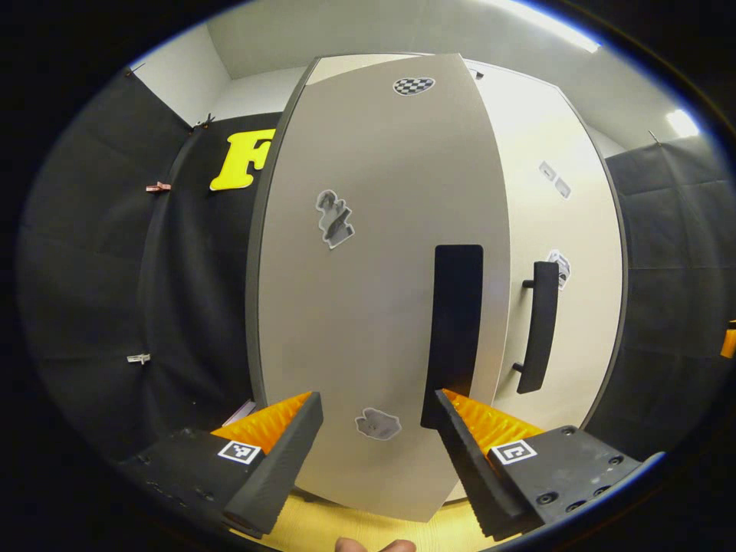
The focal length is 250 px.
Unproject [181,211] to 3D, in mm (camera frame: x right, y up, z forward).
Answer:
(-717, 279, 707)

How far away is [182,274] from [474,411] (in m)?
0.945

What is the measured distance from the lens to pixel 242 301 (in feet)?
2.466

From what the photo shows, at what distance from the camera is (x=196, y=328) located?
704mm

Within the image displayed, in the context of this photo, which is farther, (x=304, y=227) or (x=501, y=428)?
(x=304, y=227)

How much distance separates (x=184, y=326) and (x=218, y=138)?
0.885m

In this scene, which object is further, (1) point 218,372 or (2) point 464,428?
(1) point 218,372

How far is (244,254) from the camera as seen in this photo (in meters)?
0.763

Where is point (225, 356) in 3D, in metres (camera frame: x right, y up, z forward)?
(-0.511, -0.321, 0.720)

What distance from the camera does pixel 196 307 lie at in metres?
0.709

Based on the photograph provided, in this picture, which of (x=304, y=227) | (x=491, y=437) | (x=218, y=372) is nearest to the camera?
(x=491, y=437)

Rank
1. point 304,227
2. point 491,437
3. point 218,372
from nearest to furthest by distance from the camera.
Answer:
point 491,437
point 304,227
point 218,372

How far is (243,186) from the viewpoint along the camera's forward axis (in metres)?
0.767

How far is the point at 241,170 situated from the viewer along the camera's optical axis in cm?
76.8

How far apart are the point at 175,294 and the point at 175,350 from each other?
0.244m

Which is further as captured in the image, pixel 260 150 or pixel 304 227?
pixel 260 150

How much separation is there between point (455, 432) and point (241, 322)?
2.667 ft

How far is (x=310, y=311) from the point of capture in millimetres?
228

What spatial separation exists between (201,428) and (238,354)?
0.504 metres

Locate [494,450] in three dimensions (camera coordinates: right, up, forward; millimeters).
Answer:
(49, -79, 63)

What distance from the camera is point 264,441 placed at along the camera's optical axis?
0.081 meters

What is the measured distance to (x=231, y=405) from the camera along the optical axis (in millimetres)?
706

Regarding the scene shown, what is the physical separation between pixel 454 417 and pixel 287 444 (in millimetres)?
85
